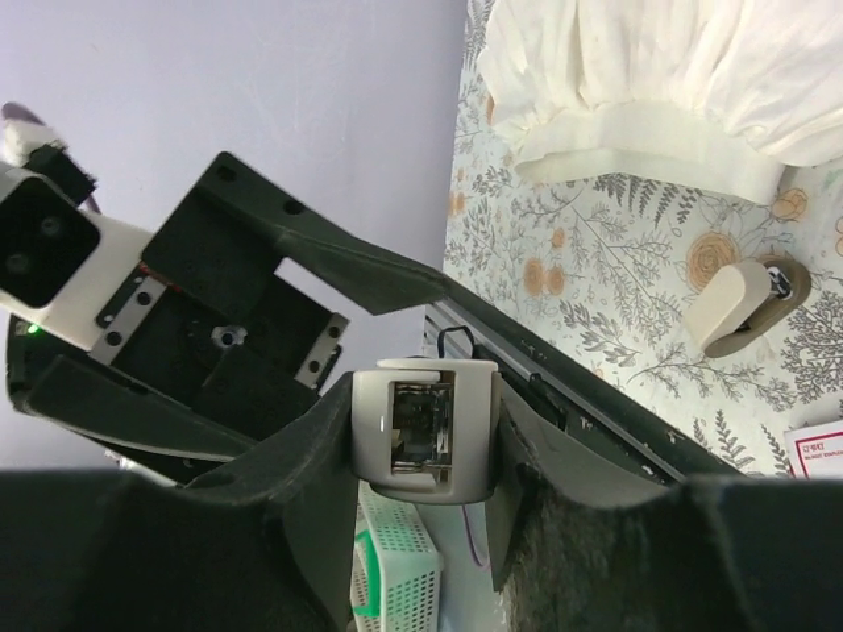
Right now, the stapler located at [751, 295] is 19.7 centimetres from the gripper tips.
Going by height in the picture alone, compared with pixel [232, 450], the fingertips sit higher.
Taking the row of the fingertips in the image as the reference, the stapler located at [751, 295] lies above it.
